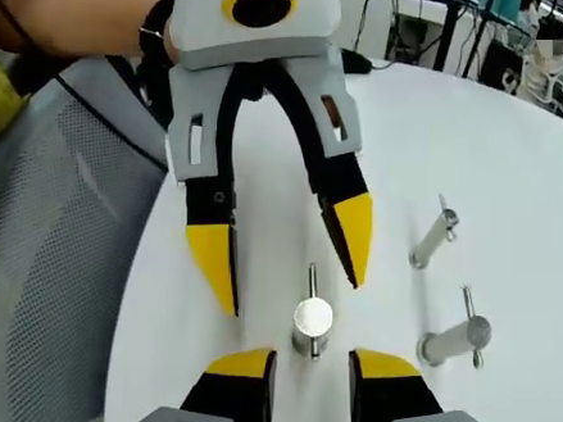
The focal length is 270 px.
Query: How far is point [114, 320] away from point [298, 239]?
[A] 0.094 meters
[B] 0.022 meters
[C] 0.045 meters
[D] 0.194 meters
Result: D
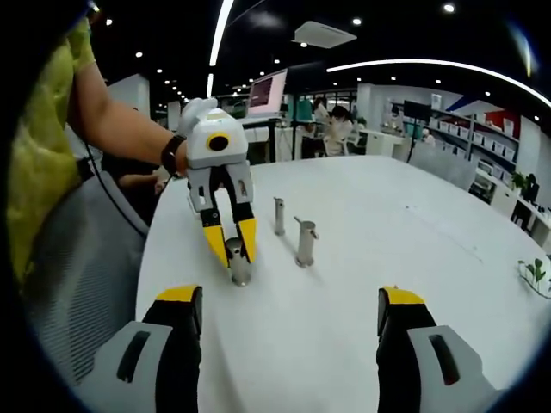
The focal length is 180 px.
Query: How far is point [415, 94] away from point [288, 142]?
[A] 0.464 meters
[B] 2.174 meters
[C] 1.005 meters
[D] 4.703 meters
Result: D
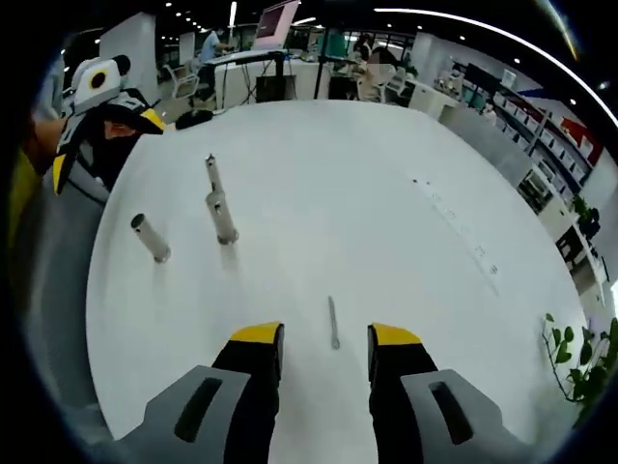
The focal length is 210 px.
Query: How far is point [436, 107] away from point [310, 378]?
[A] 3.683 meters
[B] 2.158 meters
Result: A
